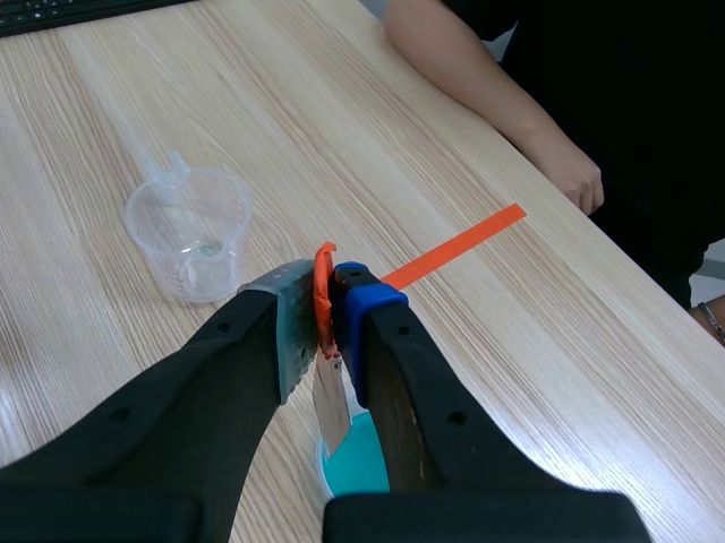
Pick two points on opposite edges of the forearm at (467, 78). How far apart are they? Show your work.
Real span ≈ 6.8 cm
Opposite edges: (450, 96), (490, 56)
Span in the image = √((490 - 450)² + (96 - 56)²) = 57 px
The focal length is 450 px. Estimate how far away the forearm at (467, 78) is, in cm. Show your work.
Depth = focal length · real span / span in the image = 450 · 6.8 / 57 = 53.7 cm
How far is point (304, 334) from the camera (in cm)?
11.9
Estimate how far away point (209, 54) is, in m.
0.562
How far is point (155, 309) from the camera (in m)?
0.391
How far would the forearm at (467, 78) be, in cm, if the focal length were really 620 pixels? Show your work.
Depth = focal length · real span / span in the image = 620 · 6.8 / 57 = 74.0 cm
